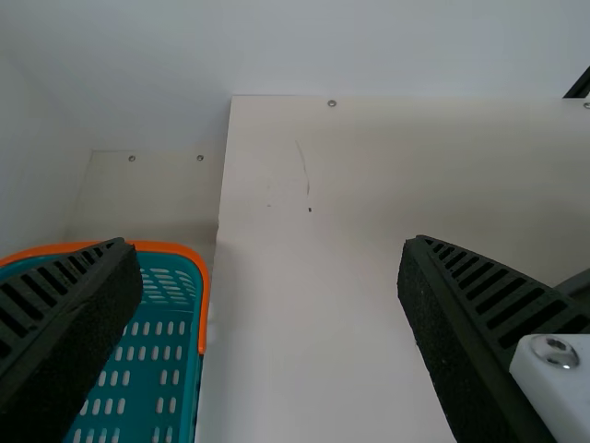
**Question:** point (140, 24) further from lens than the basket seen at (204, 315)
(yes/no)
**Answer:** yes

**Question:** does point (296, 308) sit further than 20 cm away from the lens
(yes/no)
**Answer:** yes

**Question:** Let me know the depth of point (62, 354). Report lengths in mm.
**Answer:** 75 mm, roughly.

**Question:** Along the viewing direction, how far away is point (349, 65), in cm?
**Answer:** It's roughly 55.0 cm from the lens.

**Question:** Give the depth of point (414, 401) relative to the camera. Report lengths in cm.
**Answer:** I'd estimate 38.3 cm.

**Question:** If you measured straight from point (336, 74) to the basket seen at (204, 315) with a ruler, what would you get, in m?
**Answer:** Around 0.412 m, point to point.

